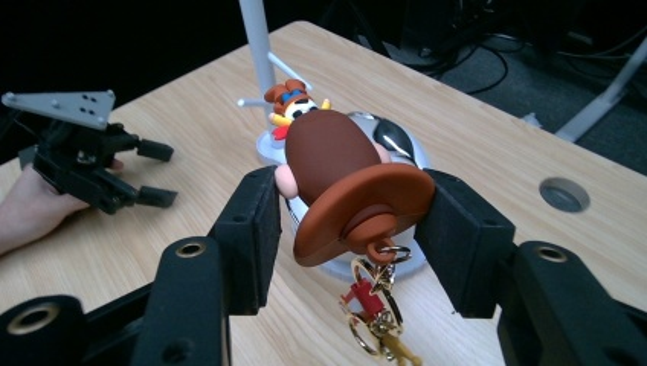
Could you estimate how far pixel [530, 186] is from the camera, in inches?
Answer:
Somewhere near 14.6 in.
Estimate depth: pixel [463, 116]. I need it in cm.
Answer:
About 45.1 cm from the camera.
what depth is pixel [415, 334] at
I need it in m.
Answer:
The camera is 0.283 m from pixel [415, 334].
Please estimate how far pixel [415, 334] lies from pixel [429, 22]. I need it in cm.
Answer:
I'd say 153.6 cm.
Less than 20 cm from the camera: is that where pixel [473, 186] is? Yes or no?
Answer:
no
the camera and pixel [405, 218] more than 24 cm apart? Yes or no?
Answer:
no
